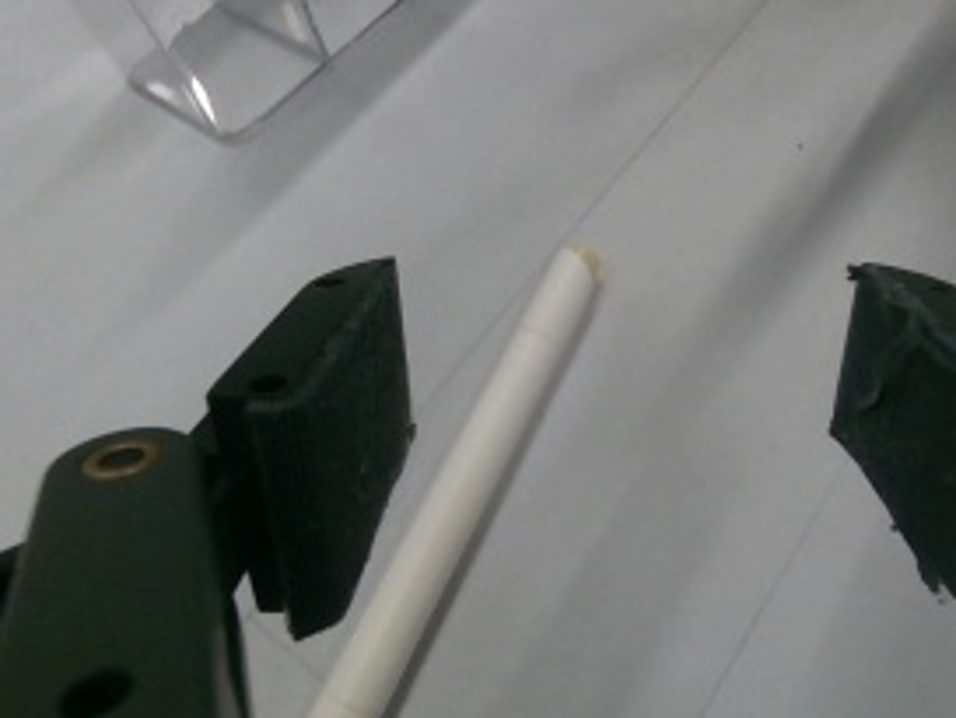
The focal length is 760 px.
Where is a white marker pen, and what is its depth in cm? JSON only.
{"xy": [456, 495], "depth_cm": 17.0}
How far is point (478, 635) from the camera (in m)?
0.163
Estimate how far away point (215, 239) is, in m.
0.218
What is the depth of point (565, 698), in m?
0.156
